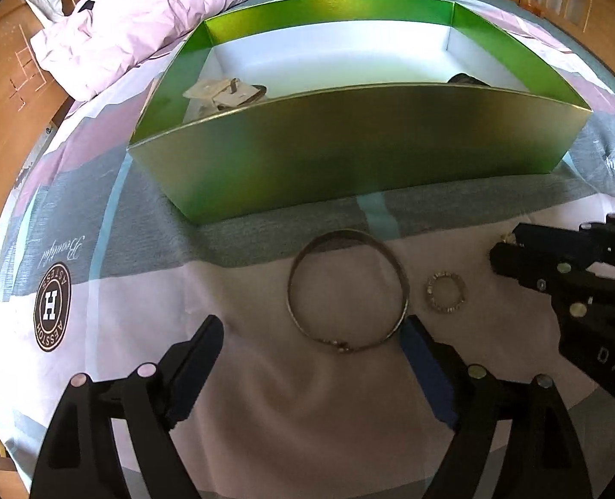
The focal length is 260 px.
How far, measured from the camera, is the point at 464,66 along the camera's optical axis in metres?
0.199

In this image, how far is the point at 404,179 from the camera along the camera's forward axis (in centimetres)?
13.8

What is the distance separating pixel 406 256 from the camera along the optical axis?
128 millimetres

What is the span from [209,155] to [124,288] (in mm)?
109

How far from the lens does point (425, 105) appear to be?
9.0cm

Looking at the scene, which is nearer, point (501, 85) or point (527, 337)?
point (527, 337)

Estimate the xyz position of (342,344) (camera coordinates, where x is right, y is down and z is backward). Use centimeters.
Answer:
(1.6, 4.4, -11.5)

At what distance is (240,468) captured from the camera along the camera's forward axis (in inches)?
3.67

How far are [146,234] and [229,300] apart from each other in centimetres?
8.3

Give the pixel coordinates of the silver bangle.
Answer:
(349, 291)

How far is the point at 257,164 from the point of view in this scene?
11.5 cm

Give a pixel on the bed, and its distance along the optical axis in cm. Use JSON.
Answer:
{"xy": [148, 300], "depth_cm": 13.6}

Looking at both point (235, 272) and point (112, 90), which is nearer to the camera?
point (235, 272)

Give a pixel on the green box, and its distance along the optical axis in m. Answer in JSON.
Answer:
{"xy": [354, 146], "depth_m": 0.111}

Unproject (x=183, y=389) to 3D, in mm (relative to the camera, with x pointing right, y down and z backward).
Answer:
(-40, 45, -70)

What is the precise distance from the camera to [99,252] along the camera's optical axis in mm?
158

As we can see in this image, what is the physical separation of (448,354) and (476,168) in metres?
0.116

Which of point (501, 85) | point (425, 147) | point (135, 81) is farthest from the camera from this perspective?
point (135, 81)

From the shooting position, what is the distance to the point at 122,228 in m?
0.163

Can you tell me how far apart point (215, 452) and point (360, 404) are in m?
0.077
